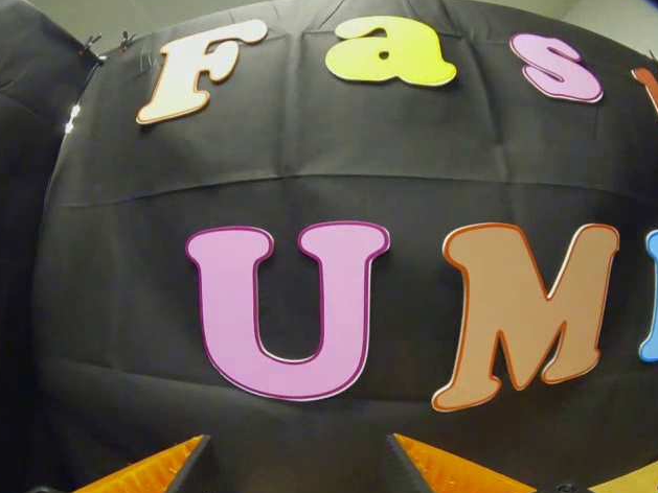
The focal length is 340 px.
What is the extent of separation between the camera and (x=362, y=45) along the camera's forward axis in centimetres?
51.3

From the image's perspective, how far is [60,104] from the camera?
539 mm

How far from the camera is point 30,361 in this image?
0.453 metres

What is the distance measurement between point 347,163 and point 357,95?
149mm

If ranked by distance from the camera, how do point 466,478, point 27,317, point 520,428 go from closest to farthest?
point 466,478
point 520,428
point 27,317

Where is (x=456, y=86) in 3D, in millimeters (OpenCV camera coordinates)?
(219, -315, 473)

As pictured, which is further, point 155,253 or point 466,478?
point 155,253

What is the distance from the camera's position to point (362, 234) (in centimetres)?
43.9

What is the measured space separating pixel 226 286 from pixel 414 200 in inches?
12.04

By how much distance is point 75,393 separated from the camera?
47.1 centimetres

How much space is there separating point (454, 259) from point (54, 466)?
3.139ft

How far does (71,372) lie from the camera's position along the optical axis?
478 mm

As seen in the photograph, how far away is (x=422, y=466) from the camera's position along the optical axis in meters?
0.101

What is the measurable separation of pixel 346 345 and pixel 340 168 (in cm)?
28.3

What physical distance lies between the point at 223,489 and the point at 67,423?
0.395m

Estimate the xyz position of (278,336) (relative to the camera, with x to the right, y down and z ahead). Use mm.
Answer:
(-72, 148, 456)

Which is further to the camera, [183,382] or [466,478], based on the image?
[183,382]

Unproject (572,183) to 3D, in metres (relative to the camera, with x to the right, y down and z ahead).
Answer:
(0.386, -0.128, 0.412)

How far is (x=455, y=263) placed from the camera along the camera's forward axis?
387mm

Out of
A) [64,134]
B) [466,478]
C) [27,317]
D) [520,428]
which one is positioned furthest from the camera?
[64,134]

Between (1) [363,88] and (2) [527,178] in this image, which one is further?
(1) [363,88]

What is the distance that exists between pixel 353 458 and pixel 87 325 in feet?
1.843

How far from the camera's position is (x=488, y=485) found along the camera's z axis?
0.251 feet
